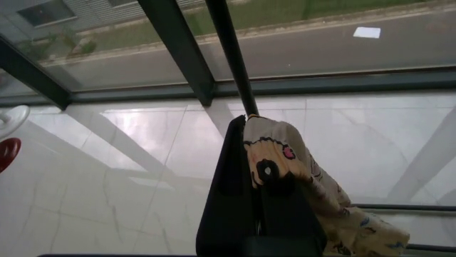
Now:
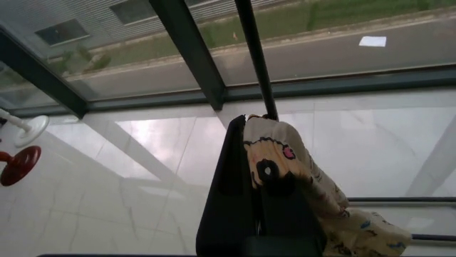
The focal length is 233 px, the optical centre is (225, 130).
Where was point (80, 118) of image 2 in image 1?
[63, 109]
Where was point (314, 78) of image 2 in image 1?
[307, 75]
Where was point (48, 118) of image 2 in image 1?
[28, 108]
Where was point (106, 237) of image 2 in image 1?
[89, 236]
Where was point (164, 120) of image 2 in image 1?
[151, 114]
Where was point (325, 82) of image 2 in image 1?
[318, 79]
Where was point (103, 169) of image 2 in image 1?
[87, 164]
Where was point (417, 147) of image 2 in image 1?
[408, 151]
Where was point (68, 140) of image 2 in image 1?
[50, 132]
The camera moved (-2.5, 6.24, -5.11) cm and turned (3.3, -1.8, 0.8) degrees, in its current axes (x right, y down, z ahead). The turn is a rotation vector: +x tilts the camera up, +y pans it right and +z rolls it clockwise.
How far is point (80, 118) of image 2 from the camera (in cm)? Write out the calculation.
In image 1: (63, 109)
Lens distortion: small
Corrected for the turn = (63, 109) rotated by (-3.3, 1.8, -0.8) degrees = (74, 125)
Shift in y = 125 − 118 = 7 px, too small to triangulate
Depth ≈ 211.2 cm
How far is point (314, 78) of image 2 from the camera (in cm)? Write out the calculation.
In image 1: (307, 75)
Lens distortion: small
Corrected for the turn = (307, 75) rotated by (-3.3, 1.8, -0.8) degrees = (314, 87)
Shift in y = 87 − 78 = 9 px, too small to triangulate
Depth ≈ 137.4 cm
